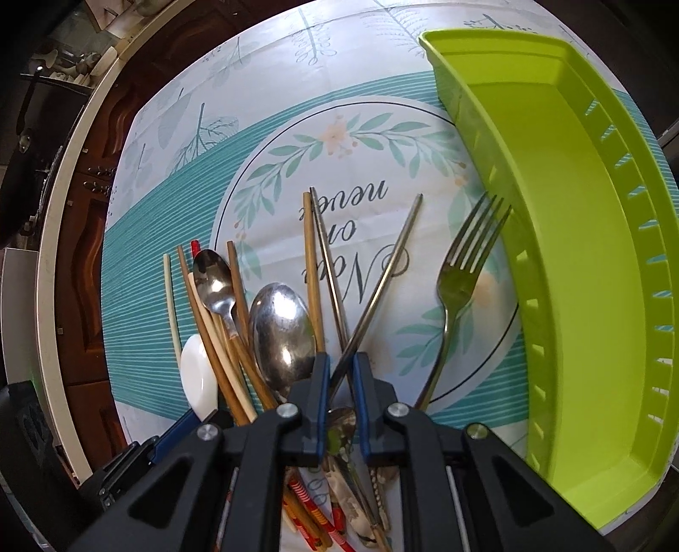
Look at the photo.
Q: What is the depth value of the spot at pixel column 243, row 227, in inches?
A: About 6.3 inches
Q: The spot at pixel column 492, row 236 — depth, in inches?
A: About 4.1 inches
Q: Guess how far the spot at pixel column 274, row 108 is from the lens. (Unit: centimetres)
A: About 16.1 centimetres
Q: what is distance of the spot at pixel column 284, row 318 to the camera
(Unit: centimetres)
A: About 13.9 centimetres
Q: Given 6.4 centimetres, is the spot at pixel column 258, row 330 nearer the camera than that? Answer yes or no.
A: No
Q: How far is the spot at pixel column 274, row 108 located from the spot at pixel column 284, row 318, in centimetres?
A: About 16.1 centimetres
